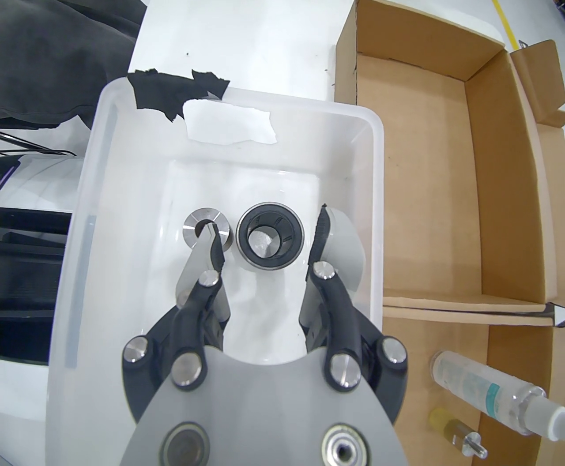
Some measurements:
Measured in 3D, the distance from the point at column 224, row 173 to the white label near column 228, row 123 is 0.072 m.
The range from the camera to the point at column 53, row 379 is 0.105 m.
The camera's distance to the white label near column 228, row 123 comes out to 0.169 m.
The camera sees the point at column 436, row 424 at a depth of 0.204 m.
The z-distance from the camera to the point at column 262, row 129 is 0.174 m.
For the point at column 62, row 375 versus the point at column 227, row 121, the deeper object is the point at column 227, row 121.
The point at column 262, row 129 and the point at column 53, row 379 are 0.213 m apart.
